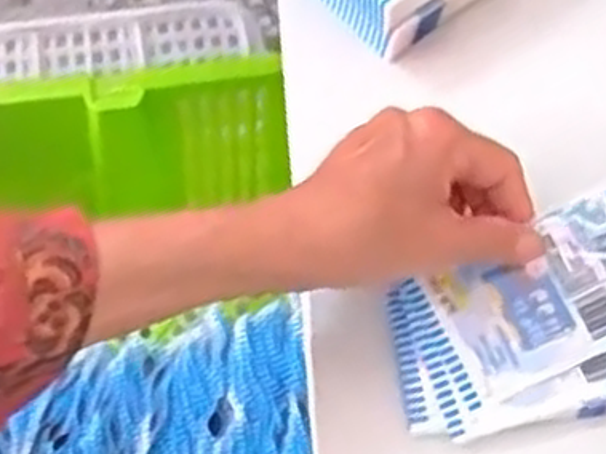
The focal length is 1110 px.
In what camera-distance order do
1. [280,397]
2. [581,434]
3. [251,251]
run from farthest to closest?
[280,397], [581,434], [251,251]

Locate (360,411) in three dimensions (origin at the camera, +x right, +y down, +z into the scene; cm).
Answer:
(2.5, 8.0, 47.4)

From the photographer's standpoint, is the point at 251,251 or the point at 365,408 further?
the point at 365,408

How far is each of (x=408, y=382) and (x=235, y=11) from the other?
61.6cm

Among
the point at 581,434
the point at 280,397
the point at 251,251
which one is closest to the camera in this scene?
the point at 251,251

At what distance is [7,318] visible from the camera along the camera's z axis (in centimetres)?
38.0

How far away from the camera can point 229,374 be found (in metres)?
0.752

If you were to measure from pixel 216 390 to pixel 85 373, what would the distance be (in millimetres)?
92

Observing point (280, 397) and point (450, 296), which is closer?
point (450, 296)

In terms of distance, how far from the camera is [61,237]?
0.398 meters

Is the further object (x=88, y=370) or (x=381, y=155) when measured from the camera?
(x=88, y=370)

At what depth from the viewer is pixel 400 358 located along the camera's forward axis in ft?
1.571

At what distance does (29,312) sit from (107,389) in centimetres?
36.9

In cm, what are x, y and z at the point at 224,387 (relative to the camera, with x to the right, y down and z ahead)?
(-5.3, 11.0, 75.0)

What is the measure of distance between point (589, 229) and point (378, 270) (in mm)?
99

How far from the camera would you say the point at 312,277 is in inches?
17.47

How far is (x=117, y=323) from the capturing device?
417 millimetres

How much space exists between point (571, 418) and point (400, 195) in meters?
0.126

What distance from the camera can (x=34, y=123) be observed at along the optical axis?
0.776m

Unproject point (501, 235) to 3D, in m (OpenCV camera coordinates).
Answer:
(0.083, 0.004, 0.470)

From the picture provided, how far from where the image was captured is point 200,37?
1028 mm

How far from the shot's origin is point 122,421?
734 millimetres

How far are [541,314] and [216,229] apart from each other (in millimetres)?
152
